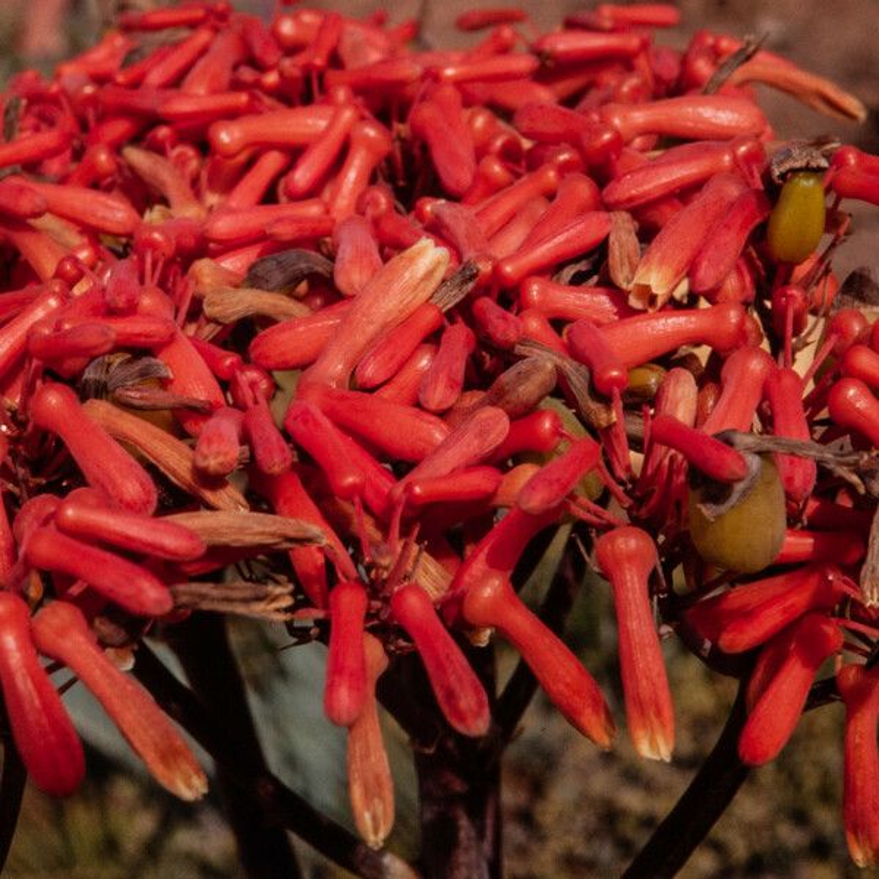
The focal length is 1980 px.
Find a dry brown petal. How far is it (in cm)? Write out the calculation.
Location: (164, 454)
Edges: (87, 400), (246, 509)
Size in pixels = √((246 − 87)² + (509 − 400)²) = 193 px
True size ≈ 2.8 cm
Depth = focal length × true size ÷ size in pixels = 1980 × 2.8 ÷ 193 = 28.7 cm
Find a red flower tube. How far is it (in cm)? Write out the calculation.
Location: (639, 638)
Edges: (621, 529), (657, 758)
Size in pixels = √((657 − 621)² + (758 − 529)²) = 232 px
True size ≈ 3.1 cm
Depth = focal length × true size ÷ size in pixels = 1980 × 3.1 ÷ 232 = 26.5 cm
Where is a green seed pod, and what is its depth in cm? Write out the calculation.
Location: (742, 525)
Edges: (705, 560), (781, 487)
Size in pixels = √((781 − 705)² + (560 − 487)²) = 105 px
True size ≈ 1.4 cm
Depth = focal length × true size ÷ size in pixels = 1980 × 1.4 ÷ 105 = 26.4 cm
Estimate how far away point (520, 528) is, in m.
0.28
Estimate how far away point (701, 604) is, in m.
0.28
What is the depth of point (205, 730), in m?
0.34
